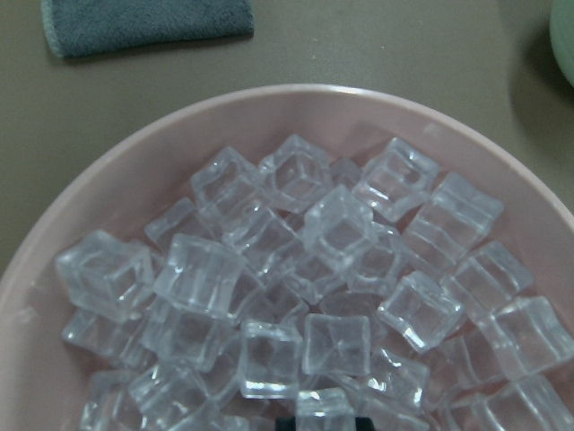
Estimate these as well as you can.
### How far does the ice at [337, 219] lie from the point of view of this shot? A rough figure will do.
17 cm

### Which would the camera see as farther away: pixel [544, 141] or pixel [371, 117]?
pixel [544, 141]

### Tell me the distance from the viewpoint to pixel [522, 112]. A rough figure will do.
27 cm

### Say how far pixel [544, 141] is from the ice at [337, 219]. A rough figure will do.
18 cm

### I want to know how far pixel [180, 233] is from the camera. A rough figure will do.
16 cm

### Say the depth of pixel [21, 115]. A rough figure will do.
24 cm

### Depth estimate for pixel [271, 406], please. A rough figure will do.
16 cm

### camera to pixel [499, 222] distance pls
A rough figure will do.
16 cm

